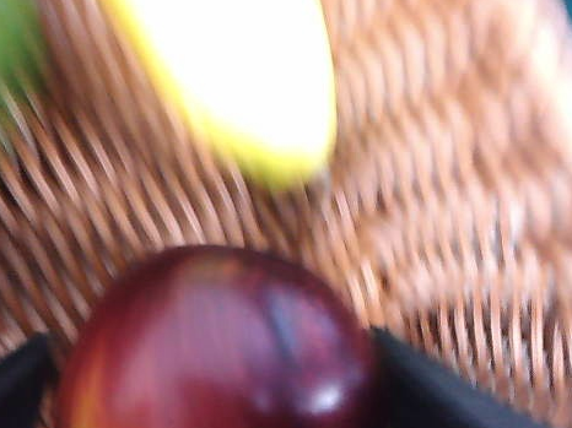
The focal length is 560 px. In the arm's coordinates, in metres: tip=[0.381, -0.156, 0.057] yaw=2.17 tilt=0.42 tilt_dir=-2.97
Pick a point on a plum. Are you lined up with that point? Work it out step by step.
Plum: pixel (215, 383)
Going straight down, the gripper lands at: (217, 345)
Gap right in the picture ≈ -0.006 m
Gap up in the picture ≈ 0.002 m
Picture right, in the arm's axes = (cos(yaw), sin(yaw)) = (cos(2.17), sin(2.17)) = (-0.564, 0.826)
Picture up, in the arm's axes = (-sin(yaw), cos(yaw)) = (-0.826, -0.564)
Move = gap right × picture right + gap up × picture up = -0.006 × (-0.564, 0.826) + 0.002 × (-0.826, -0.564) = (0.002, -0.006) m
Goal = tip + move = (0.381, -0.156) + (0.002, -0.006) = (0.383, -0.162) m
Distance to move = √(0.002² + (-0.006)²) = 0.006 m
Lined up (within 0.02 m)? 0.006 < 0.02, so yes
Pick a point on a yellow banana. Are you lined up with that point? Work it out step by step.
Yellow banana: pixel (215, 38)
Going straight down, the gripper lands at: (217, 345)
Gap right in the picture ≈ -0.004 m
Gap up in the picture ≈ 0.062 m
Picture right, in the arm's axes = (cos(yaw), sin(yaw)) = (cos(2.17), sin(2.17)) = (-0.564, 0.826)
Picture up, in the arm's axes = (-sin(yaw), cos(yaw)) = (-0.826, -0.564)
Move = gap right × picture right + gap up × picture up = -0.004 × (-0.564, 0.826) + 0.062 × (-0.826, -0.564) = (-0.049, -0.038) m
Goal = tip + move = (0.381, -0.156) + (-0.049, -0.038) = (0.332, -0.194) m
Distance to move = √((-0.049)² + (-0.038)²) = 0.062 m
Lined up (within 0.02 m)? 0.062 ≥ 0.02, so no
